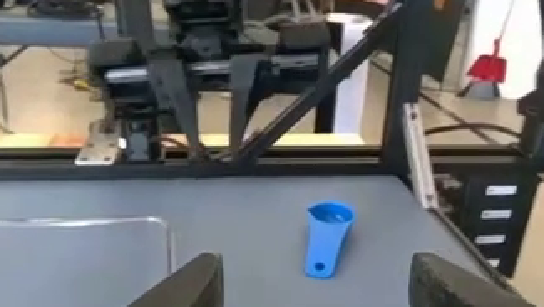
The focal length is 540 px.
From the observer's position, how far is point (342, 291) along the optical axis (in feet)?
1.67

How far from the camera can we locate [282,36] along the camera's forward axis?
416mm

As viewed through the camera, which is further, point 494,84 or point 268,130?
point 494,84

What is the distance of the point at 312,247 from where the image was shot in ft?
1.80

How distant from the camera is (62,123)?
3052 mm

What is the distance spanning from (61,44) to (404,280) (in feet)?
2.85

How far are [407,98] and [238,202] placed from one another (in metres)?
0.28

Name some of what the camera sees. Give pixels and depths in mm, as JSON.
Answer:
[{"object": "blue cup", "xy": [327, 230], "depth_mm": 562}]

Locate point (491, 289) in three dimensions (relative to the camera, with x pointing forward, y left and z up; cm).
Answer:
(8.6, -3.5, -2.2)

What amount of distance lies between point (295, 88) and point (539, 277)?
2.02 m

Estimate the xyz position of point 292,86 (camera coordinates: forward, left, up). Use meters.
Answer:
(0.460, -0.017, 0.056)

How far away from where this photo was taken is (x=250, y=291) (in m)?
0.50

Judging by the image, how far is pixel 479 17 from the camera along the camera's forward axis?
158.00 inches

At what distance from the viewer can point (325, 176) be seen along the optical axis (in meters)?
0.76

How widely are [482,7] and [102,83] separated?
13.246 feet

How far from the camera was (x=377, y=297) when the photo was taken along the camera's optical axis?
0.50m

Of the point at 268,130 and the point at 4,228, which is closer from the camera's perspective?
the point at 4,228

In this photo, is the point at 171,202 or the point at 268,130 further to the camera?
the point at 268,130
